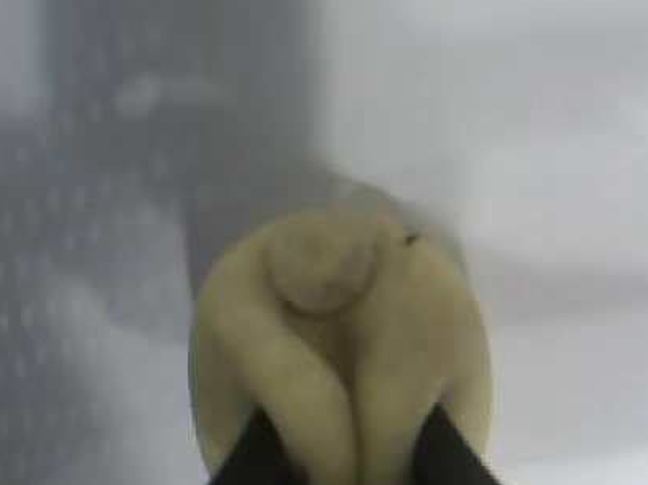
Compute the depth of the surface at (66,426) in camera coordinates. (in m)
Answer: Around 0.175 metres.
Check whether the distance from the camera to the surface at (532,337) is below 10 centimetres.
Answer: No.
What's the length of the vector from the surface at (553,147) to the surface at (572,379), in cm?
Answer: Around 4.5 centimetres.
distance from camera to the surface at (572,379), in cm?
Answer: Around 15.6 centimetres.
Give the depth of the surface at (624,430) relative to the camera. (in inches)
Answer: Around 6.1 inches.
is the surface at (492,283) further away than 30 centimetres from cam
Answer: No.
